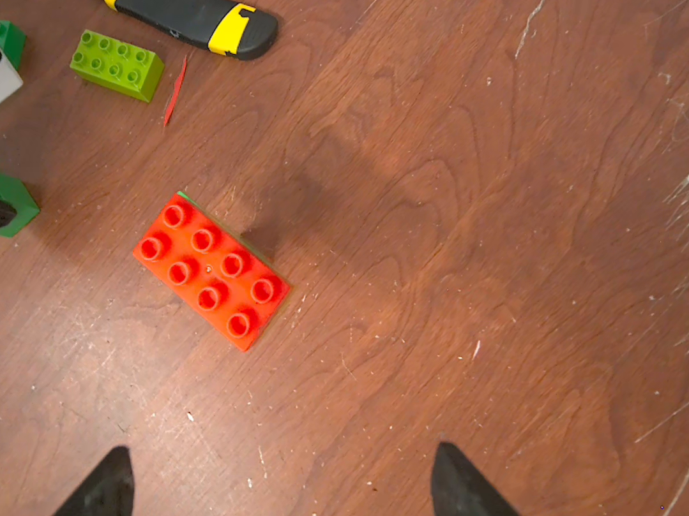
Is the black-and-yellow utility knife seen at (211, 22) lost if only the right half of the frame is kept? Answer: Yes
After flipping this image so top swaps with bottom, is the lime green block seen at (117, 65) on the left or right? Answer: Left
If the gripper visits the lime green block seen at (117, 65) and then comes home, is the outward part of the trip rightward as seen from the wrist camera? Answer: No
